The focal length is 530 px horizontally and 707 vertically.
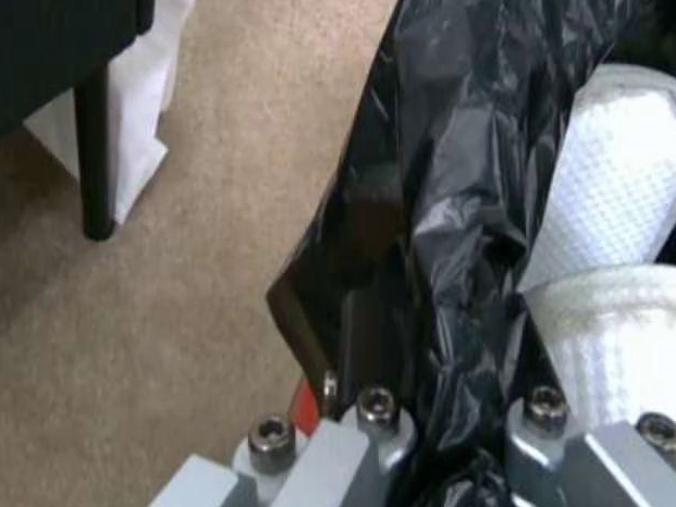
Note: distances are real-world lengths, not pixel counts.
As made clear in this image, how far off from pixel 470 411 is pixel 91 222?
1.550 feet

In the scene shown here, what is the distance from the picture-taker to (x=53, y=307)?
0.475m

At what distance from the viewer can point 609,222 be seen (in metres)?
0.163

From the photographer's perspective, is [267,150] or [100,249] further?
[267,150]

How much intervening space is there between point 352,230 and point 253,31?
23.75 inches

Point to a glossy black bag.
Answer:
[467, 108]

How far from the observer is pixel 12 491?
41.3cm

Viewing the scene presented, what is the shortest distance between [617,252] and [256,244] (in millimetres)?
435

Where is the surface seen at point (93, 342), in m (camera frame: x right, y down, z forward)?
(-0.211, 0.058, 0.474)

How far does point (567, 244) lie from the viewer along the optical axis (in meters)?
0.165

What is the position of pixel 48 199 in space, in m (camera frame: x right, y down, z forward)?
(-0.265, -0.037, 0.511)

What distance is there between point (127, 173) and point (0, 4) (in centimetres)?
21.8

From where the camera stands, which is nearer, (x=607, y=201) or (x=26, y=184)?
(x=607, y=201)

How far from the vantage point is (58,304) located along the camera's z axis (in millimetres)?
478

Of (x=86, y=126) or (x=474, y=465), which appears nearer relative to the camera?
(x=474, y=465)

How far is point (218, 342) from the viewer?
51.1cm

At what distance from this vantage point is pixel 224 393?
1.619 ft

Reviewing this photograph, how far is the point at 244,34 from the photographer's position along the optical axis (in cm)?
67.2
